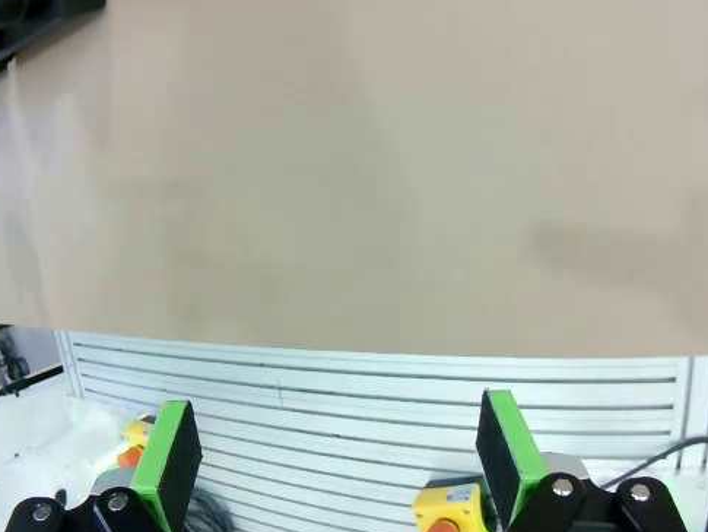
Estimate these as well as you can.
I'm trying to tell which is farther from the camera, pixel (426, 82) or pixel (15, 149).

pixel (15, 149)

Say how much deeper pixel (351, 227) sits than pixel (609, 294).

7.9 cm

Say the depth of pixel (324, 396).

64.4 cm

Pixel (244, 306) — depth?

49.1 cm

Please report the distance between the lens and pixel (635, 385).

47.3 cm

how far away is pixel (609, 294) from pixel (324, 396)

39.5 cm

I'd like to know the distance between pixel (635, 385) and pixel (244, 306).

39.4 cm

